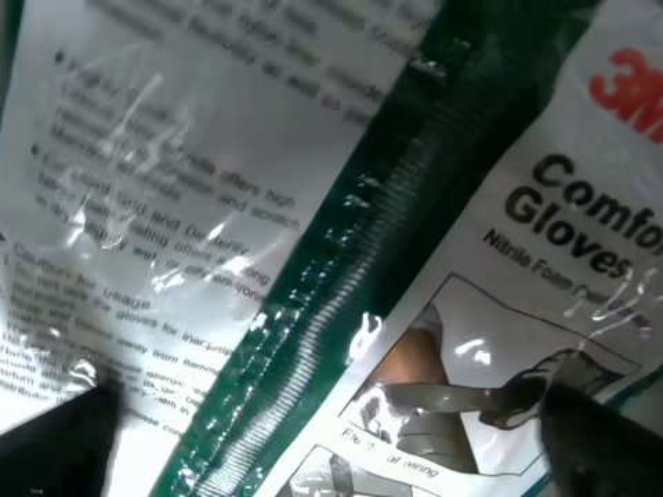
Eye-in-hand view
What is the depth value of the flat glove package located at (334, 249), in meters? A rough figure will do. 0.08 m
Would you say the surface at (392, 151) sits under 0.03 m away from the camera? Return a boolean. False
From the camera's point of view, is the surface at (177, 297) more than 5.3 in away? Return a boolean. False
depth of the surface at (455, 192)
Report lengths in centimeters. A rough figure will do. 7 cm
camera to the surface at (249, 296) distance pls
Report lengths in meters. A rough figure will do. 0.08 m
